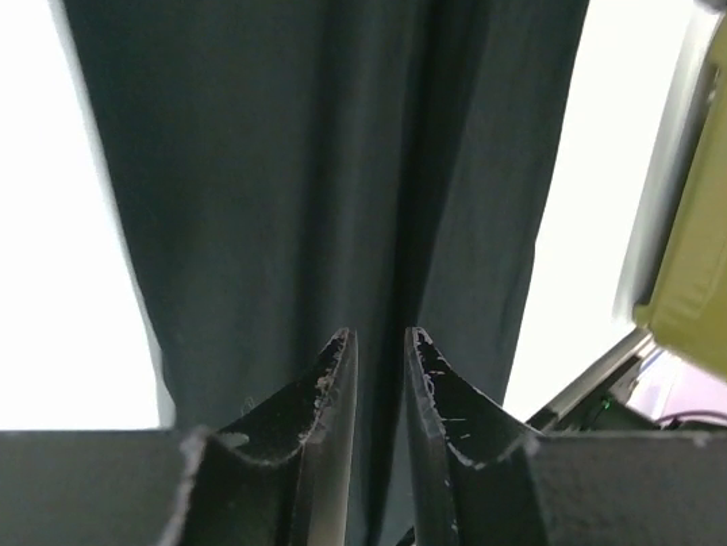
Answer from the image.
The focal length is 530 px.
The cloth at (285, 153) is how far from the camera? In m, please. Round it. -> 0.19 m.
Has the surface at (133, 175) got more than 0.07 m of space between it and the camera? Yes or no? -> Yes.
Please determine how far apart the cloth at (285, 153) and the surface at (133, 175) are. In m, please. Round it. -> 0.05 m.
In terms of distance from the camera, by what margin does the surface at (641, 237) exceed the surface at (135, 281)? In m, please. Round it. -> 0.30 m.
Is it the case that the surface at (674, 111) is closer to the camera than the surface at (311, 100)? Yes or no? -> No.
